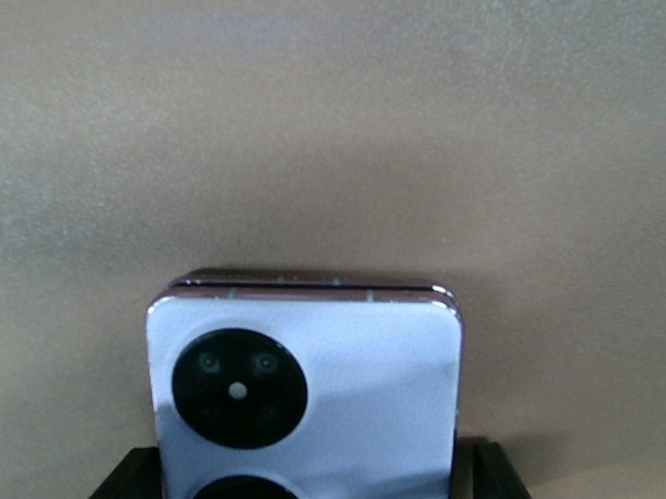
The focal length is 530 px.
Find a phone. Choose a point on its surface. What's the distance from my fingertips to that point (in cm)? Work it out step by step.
Where the fingertips would meet: pixel (317, 454), depth ≈ 16.4 cm
Phone: pixel (304, 388), depth ≈ 12.1 cm
Forward = object depth − fingertip depth = 12.1 − 16.4 = -4.3 cm
Right of the fingertips ≈ 0.0 cm
Down from the fingertips ≈ -3.1 cm
Total distance = √(forward² + right² + down²) = √((-4.3)² + 0.0² + (-3.1)²) = 5.3 cm
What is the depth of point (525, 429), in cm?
14.4
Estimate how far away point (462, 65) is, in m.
0.118
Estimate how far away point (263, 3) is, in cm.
11.6
